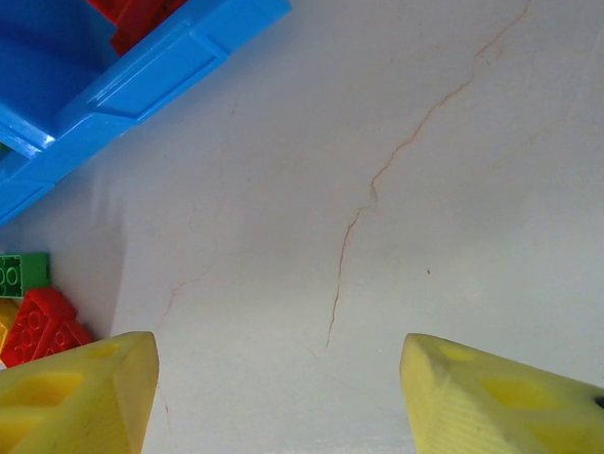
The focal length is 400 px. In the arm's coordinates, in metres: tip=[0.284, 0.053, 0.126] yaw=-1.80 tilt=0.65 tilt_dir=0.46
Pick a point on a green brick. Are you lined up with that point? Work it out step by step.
Green brick: pixel (4, 277)
Spot straight below the gripper: (381, 282)
Gap right in the picture ≈ -0.274 m
Gap up in the picture ≈ -0.016 m
Picture right, in the arm's axes = (cos(yaw), sin(yaw)) = (cos(-1.80), sin(-1.80)) = (-0.227, -0.974)
Picture up, in the arm's axes = (-sin(yaw), cos(yaw)) = (0.974, -0.227)
Move = gap right × picture right + gap up × picture up = -0.274 × (-0.227, -0.974) + (-0.016) × (0.974, -0.227) = (0.047, 0.271) m
Goal = tip + move = (0.284, 0.053) + (0.047, 0.271) = (0.331, 0.324) m
Distance to move = √(0.047² + 0.271²) = 0.275 m
Lined up (within 0.02 m)? 0.275 ≥ 0.02, so no
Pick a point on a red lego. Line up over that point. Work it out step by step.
Red lego: pixel (45, 307)
Spot straight below the gripper: (381, 282)
Gap right in the picture ≈ -0.226 m
Gap up in the picture ≈ -0.033 m
Picture right, in the arm's axes = (cos(yaw), sin(yaw)) = (cos(-1.80), sin(-1.80)) = (-0.227, -0.974)
Picture up, in the arm's axes = (-sin(yaw), cos(yaw)) = (0.974, -0.227)
Move = gap right × picture right + gap up × picture up = -0.226 × (-0.227, -0.974) + (-0.033) × (0.974, -0.227) = (0.019, 0.228) m
Goal = tip + move = (0.284, 0.053) + (0.019, 0.228) = (0.303, 0.281) m
Distance to move = √(0.019² + 0.228²) = 0.229 m
Lined up before moving (within 0.02 m)? 0.229 ≥ 0.02, so no
